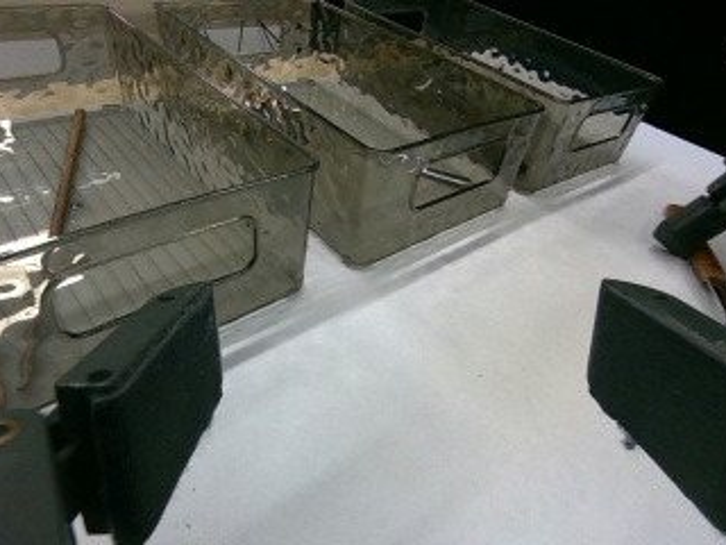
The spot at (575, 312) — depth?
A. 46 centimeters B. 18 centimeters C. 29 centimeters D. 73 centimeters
C
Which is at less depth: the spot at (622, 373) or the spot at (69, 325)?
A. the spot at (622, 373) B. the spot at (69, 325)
A
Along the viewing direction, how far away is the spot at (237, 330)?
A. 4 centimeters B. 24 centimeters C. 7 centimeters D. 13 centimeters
B
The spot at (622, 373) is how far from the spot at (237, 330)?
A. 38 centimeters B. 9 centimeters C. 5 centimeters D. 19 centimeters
D
